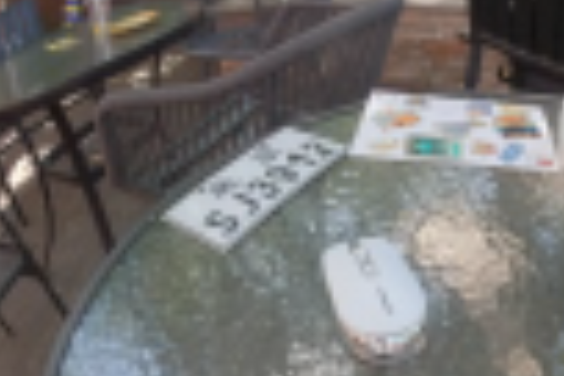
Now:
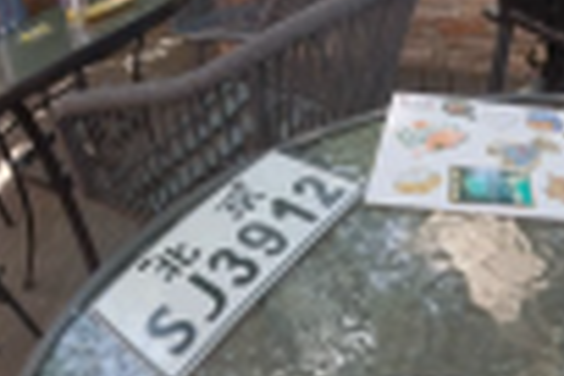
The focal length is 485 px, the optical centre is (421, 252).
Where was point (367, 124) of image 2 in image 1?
[350, 113]
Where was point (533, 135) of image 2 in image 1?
[468, 117]
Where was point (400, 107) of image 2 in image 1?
[376, 101]
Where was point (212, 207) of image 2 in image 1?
[246, 158]
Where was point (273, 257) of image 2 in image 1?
[288, 184]
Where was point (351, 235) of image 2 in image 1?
[338, 173]
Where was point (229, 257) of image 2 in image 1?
[259, 185]
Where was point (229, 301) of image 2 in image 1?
[260, 207]
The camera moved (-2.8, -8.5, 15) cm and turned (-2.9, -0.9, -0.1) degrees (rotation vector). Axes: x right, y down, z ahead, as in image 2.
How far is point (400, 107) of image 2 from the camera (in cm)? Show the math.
Match in image 1: (376, 101)
Lens distortion: too large to triangulate
Estimated depth ≈ 39.6 cm
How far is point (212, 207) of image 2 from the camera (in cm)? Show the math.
Match in image 1: (246, 158)
Lens distortion: too large to triangulate
Estimated depth ≈ 29.9 cm
